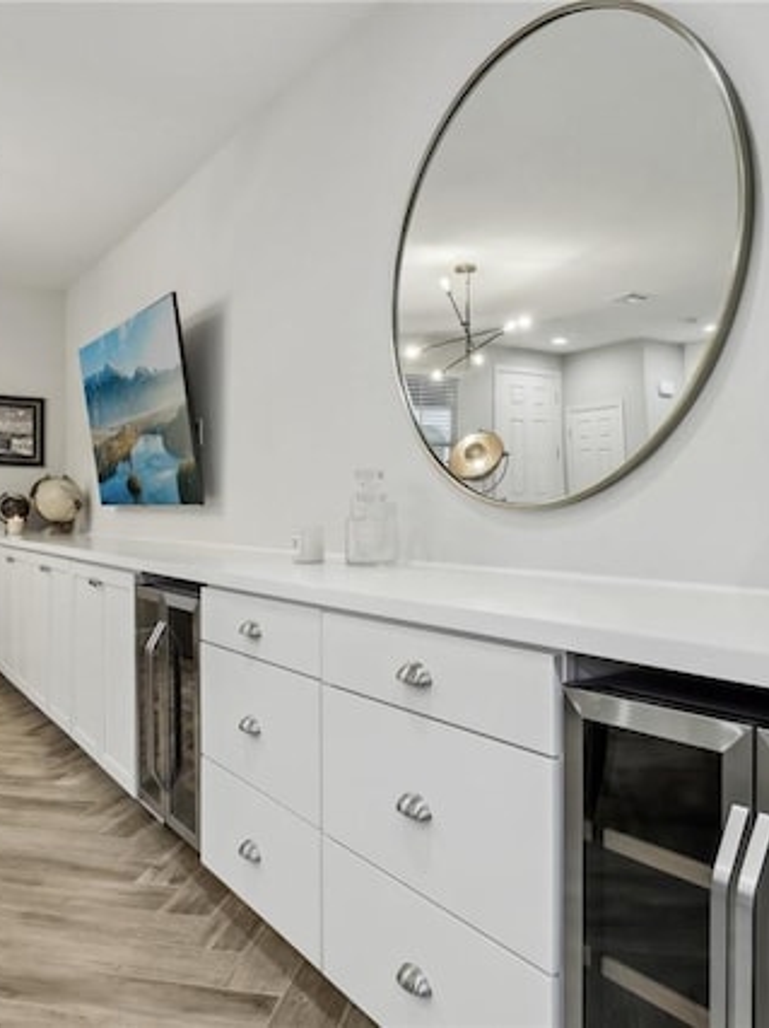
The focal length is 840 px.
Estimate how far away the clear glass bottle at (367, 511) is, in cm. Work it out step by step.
Edge pixels: (371, 468), (370, 565)
Actual size ≈ 27.2 cm
Size in the image = √((371 − 370)² + (565 − 468)²) = 97 px
Depth = focal length × actual size ÷ size in the image = 840 × 27.2 ÷ 97 = 235.5 cm
